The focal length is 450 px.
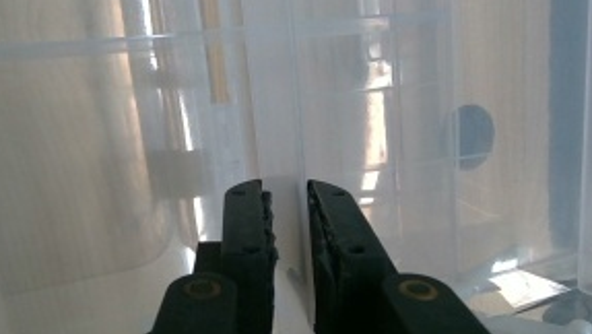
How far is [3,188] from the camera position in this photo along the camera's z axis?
20.5cm

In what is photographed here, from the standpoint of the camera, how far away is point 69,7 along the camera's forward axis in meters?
0.208

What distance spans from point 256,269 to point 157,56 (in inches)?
7.00

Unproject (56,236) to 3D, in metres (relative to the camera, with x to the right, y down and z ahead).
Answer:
(-0.124, 0.036, 0.219)

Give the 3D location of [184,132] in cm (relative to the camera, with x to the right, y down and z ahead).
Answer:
(-6.0, -1.8, 23.9)

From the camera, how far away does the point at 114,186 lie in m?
0.228

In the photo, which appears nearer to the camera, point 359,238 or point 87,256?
point 359,238

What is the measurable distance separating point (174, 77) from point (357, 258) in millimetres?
182

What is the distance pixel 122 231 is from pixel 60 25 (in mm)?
108

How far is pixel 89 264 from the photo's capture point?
0.229 m

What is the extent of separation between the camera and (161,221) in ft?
0.791

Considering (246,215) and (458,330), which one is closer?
(458,330)

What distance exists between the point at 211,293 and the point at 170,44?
18.7cm

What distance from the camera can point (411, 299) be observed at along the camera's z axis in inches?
2.75

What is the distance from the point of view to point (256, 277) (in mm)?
80

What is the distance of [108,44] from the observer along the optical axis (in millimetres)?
217

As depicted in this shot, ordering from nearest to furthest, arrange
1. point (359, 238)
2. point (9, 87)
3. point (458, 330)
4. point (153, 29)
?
point (458, 330), point (359, 238), point (9, 87), point (153, 29)

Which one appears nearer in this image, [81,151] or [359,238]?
[359,238]

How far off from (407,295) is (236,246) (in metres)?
0.031

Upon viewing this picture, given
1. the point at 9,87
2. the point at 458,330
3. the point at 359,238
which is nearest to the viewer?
the point at 458,330

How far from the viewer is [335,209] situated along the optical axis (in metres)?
0.096

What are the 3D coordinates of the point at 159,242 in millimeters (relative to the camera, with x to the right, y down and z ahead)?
(-76, 42, 243)

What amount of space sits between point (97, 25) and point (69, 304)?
14.7 cm
